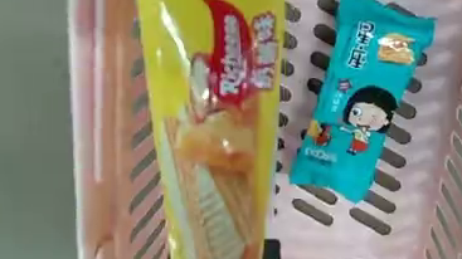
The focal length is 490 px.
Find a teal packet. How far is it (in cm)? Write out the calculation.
Position in the image: (382, 43)
Opposite edges: (330, 187), (390, 9)
Size in pixels = sqrt((390 - 330)**2 + (187 - 9)**2) = 188 px
Actual size ~ 11.6 cm
Distance from the camera = focal length * actual size / size in pixels = 490 * 11.6 / 188 = 30.2 cm
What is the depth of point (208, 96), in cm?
9.9
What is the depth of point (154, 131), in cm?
10.4
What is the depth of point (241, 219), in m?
0.105
